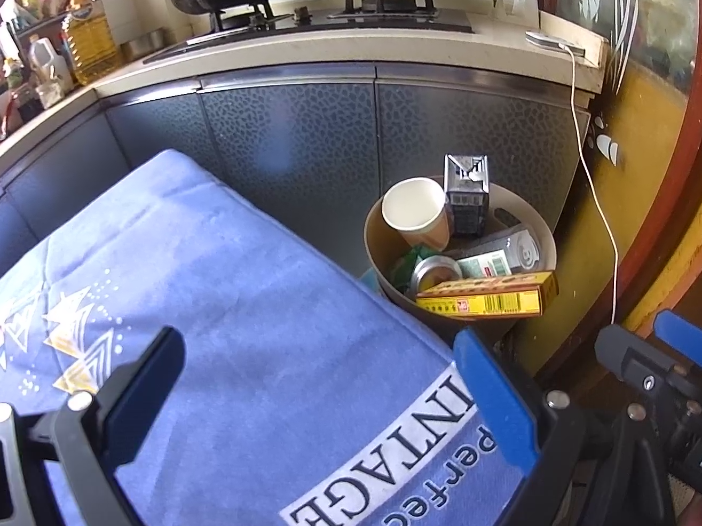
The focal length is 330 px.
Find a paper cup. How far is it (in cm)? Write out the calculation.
Pixel: (415, 208)
Edges: (383, 219), (447, 212)
Span in the image = √((447 − 383)² + (219 − 212)²) = 64 px
True span ≈ 7.2 cm
Distance = focal length × true span ÷ span in the image = 330 × 7.2 ÷ 64 = 37.1 cm
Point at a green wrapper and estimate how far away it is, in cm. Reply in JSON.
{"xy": [407, 263], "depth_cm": 36.3}
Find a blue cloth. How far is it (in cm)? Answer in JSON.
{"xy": [217, 311], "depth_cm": 24.2}
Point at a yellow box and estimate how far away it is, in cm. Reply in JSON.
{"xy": [489, 300], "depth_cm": 23.2}
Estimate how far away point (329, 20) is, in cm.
53.8
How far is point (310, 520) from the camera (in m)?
0.144
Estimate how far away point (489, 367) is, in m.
0.085
